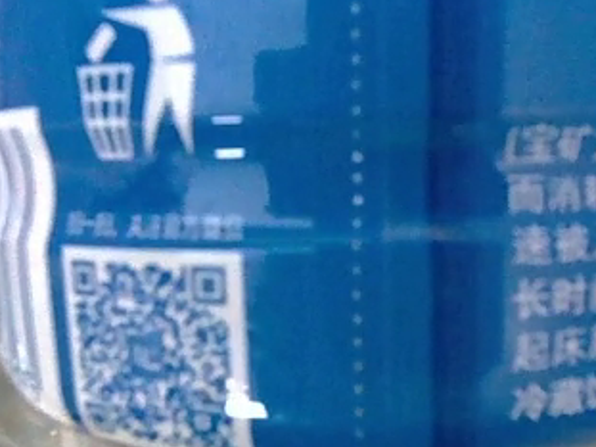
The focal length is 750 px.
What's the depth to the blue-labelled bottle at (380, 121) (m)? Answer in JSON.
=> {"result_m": 0.054}
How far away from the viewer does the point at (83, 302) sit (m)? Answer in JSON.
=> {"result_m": 0.063}
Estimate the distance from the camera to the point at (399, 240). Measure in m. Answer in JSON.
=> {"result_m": 0.054}
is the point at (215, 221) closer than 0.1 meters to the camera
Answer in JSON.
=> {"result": true}
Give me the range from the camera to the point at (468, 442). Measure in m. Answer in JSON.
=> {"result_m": 0.056}
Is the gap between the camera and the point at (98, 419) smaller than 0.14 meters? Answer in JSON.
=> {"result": true}
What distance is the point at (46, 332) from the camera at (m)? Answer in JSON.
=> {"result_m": 0.066}
